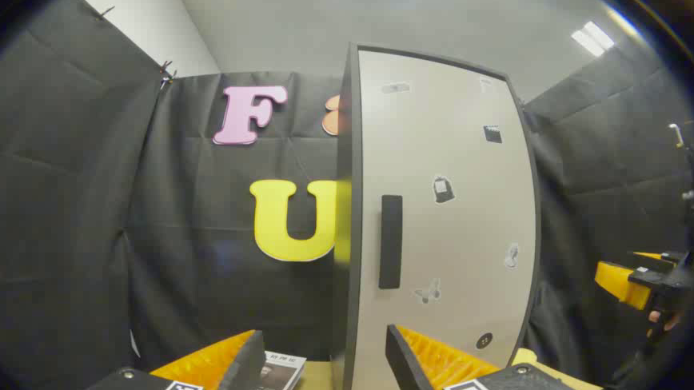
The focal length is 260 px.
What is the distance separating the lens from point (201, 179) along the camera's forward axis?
85.1cm

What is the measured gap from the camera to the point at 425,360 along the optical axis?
0.299 ft

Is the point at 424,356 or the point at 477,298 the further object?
the point at 477,298

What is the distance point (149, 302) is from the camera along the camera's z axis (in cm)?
64.6

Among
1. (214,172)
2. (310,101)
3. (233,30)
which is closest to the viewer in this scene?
(214,172)

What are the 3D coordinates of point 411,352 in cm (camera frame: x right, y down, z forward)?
(3.4, 8.7, 10.1)

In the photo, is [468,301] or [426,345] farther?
[468,301]

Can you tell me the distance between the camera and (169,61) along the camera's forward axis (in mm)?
1004

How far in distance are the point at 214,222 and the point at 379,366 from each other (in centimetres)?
74.2

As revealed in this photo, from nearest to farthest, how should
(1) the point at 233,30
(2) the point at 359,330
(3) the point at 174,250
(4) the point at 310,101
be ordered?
1. (2) the point at 359,330
2. (3) the point at 174,250
3. (4) the point at 310,101
4. (1) the point at 233,30

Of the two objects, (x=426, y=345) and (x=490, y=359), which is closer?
(x=426, y=345)

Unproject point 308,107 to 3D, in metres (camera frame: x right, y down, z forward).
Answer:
(-0.163, -0.439, 1.054)

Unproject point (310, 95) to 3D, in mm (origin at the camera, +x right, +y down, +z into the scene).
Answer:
(-157, -520, 1081)

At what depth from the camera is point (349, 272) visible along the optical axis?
0.36m

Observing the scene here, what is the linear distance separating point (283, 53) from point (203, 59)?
0.85m

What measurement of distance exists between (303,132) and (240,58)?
7.144ft

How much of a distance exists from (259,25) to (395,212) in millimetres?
2610

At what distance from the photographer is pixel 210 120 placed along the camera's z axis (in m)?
0.94

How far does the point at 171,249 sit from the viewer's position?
28.94 inches

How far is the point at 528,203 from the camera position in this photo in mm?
418

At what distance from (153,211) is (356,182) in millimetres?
824

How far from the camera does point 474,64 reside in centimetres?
48.2

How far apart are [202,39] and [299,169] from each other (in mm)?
2402
